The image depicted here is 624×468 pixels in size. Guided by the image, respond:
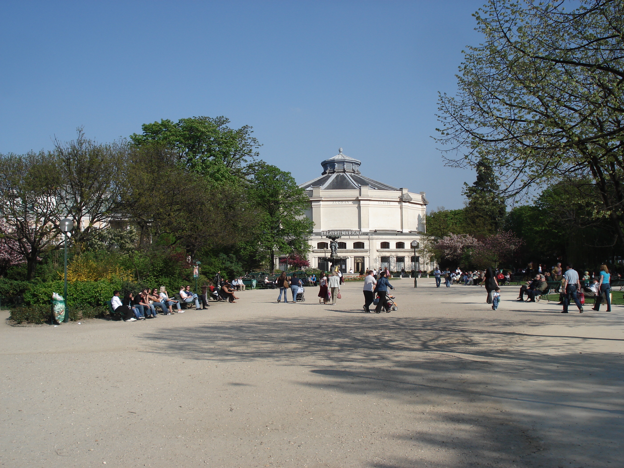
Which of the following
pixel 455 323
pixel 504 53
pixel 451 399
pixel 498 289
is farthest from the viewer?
pixel 498 289

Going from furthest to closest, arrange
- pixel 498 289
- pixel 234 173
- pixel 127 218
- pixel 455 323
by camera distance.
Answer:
pixel 234 173
pixel 127 218
pixel 498 289
pixel 455 323

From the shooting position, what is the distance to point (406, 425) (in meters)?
5.48

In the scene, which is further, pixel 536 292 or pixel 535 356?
pixel 536 292

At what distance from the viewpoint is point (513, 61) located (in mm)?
10336

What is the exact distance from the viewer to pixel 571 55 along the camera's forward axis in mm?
10547

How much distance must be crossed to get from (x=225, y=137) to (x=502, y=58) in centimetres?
3123

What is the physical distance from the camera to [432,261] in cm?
7625

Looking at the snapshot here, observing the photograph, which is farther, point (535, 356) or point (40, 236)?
point (40, 236)

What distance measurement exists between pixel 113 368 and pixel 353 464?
5896 millimetres

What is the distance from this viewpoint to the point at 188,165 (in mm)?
38094

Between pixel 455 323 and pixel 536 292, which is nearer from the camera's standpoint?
pixel 455 323

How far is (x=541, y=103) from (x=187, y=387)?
30.2 feet

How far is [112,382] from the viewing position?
7742 millimetres

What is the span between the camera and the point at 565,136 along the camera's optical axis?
10.2 meters

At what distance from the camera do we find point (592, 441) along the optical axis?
4863 mm

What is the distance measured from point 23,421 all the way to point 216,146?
114 feet

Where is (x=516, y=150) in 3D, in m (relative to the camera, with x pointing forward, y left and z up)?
(10.41, -4.36, 1.79)

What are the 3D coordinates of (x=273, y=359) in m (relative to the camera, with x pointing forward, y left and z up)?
(9.29, 0.72, -2.40)

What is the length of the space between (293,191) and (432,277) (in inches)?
1104

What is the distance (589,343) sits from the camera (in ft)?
34.3

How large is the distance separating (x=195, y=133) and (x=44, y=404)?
3348cm

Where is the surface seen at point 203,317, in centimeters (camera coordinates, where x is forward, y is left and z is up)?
(1808, 402, -309)
